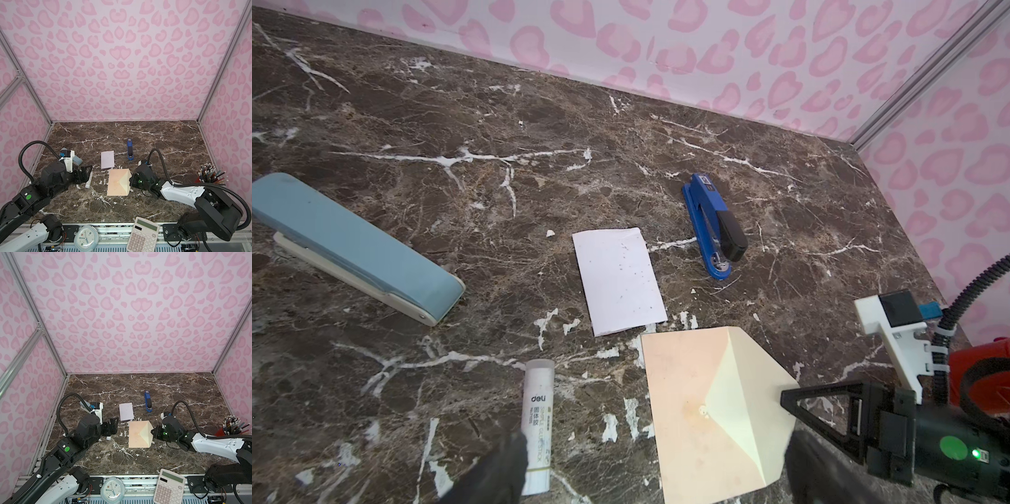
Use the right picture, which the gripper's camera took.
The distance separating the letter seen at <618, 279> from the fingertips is 27.2 centimetres.
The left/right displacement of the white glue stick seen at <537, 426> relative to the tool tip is 9.5 centimetres left.
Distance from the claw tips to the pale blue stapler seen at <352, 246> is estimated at 27.9 centimetres.
